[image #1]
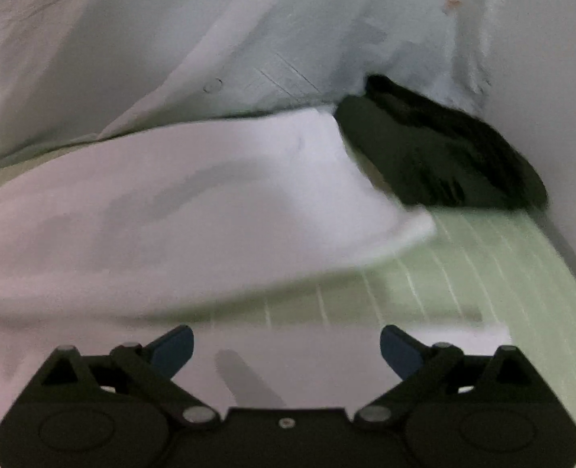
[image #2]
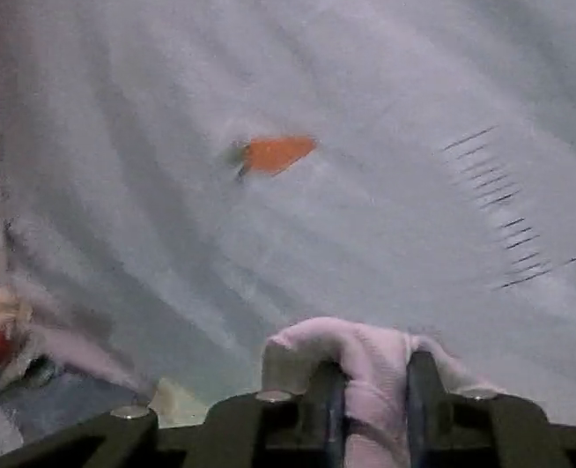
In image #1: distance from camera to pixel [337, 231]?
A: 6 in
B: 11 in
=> B: 11 in
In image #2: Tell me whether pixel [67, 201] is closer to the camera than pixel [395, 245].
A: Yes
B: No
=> B: No
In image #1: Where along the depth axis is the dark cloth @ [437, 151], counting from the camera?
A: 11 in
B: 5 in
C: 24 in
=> A: 11 in
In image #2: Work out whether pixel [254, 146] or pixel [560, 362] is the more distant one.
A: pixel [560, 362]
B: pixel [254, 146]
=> B: pixel [254, 146]
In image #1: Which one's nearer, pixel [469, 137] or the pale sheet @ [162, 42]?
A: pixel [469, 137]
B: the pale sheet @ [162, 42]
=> A: pixel [469, 137]
